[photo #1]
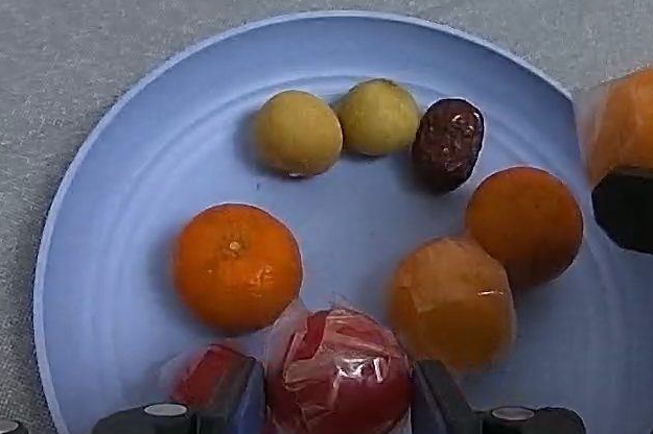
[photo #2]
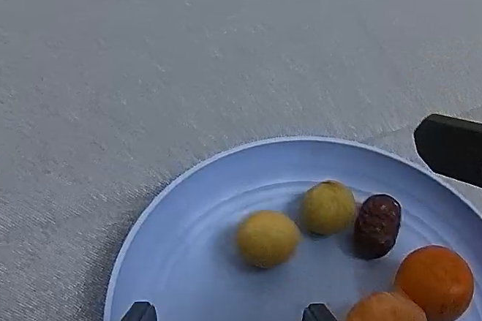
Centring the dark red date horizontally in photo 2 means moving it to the left.
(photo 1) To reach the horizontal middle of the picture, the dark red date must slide left.
